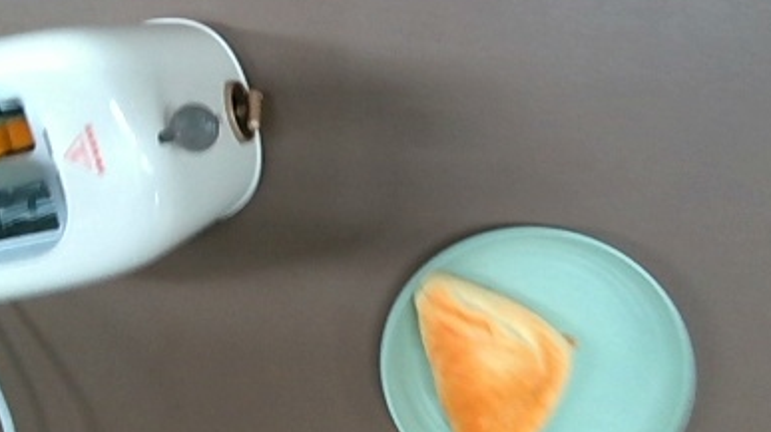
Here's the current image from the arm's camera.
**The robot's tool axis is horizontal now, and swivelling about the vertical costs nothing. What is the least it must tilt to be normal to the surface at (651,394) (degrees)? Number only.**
78

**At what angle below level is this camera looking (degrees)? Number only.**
74

